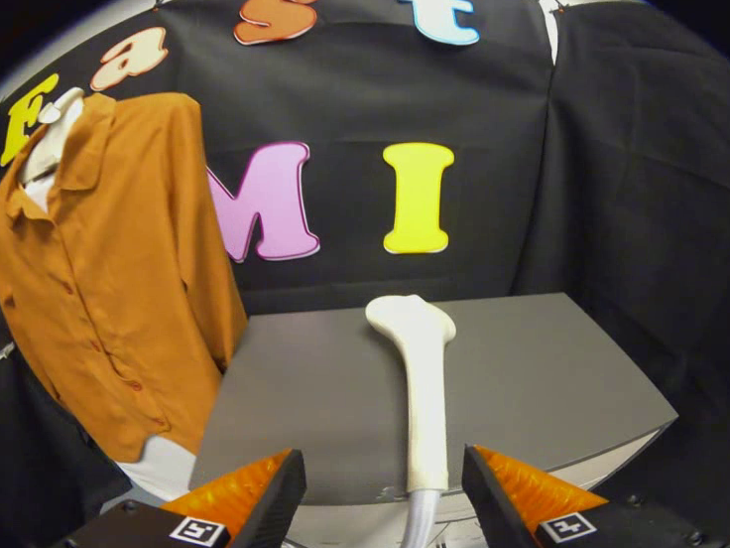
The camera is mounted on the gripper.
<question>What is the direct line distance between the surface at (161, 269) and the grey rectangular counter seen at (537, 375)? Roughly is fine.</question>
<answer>43 cm.</answer>
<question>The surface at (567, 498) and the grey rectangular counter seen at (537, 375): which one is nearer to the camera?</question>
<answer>The surface at (567, 498).</answer>
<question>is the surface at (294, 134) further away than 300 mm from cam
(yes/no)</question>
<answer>Yes.</answer>
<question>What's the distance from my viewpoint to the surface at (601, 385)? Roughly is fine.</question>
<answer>27 cm.</answer>
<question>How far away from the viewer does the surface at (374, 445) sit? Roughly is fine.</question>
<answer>25 cm.</answer>
